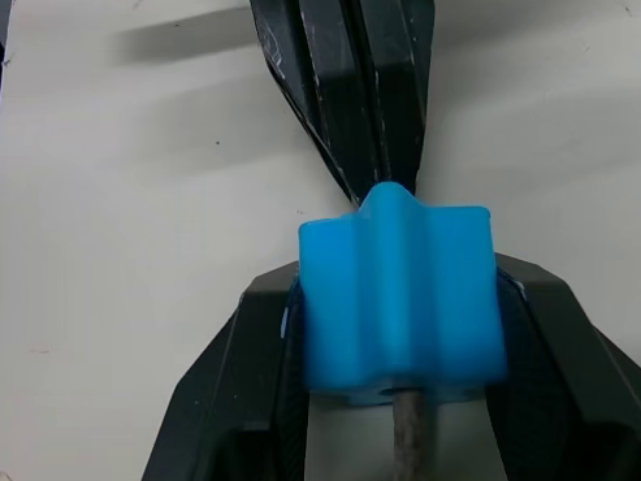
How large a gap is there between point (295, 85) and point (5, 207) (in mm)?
79

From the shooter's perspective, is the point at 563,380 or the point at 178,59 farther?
the point at 178,59

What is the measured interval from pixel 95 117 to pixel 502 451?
12.0cm

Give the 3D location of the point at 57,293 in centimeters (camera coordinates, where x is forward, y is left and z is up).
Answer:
(11.1, 5.6, -1.1)

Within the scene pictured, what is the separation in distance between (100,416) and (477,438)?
70 mm

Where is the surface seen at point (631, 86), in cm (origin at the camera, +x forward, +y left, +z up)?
(11.4, -7.2, 3.6)

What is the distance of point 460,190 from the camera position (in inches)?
4.24

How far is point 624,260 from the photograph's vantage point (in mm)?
97

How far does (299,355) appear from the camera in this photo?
0.244ft

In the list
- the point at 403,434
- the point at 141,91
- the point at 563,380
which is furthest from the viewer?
the point at 141,91

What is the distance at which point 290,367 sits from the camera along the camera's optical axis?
68 millimetres

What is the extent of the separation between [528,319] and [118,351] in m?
0.08

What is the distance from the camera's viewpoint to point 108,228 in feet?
0.38

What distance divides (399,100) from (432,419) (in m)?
0.06

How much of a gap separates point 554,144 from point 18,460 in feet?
0.41

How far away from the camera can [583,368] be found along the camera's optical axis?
0.06 meters

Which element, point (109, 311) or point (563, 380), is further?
point (109, 311)

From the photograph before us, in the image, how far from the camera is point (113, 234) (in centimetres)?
11.6

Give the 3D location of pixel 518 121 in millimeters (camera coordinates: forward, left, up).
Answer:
(113, -45, 27)

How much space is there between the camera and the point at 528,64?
0.12 m

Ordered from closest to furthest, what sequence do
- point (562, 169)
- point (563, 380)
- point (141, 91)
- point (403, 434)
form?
point (563, 380), point (403, 434), point (562, 169), point (141, 91)

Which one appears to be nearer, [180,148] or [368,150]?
[368,150]

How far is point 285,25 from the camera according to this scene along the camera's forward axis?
9.4 centimetres
